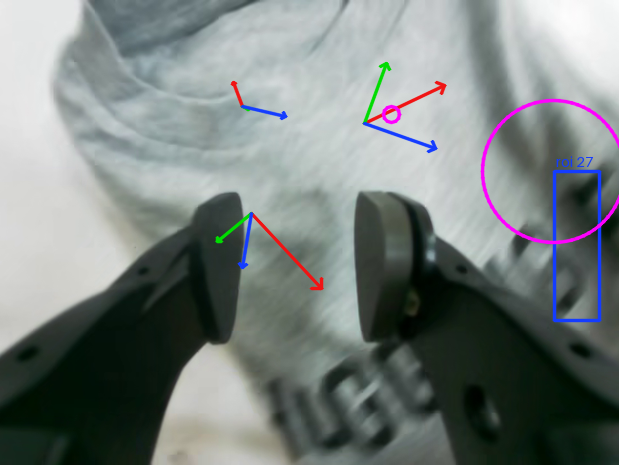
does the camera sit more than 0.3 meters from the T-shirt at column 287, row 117 No
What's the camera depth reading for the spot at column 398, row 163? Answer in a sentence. In this image, the depth of the spot at column 398, row 163 is roughly 0.175 meters.
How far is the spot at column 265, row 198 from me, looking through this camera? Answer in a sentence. Seen from the camera, the spot at column 265, row 198 lies at a depth of 0.185 meters.
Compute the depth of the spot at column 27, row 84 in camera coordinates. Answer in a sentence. From the viewpoint of this photo, the spot at column 27, row 84 is 0.200 meters away.
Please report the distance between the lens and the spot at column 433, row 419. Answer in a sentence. The camera sees the spot at column 433, row 419 at a depth of 0.173 meters.
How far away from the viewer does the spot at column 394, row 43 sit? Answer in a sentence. In camera coordinates, the spot at column 394, row 43 has a depth of 0.172 meters.
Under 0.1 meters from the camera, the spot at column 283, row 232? No
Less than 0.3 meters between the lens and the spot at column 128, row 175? Yes
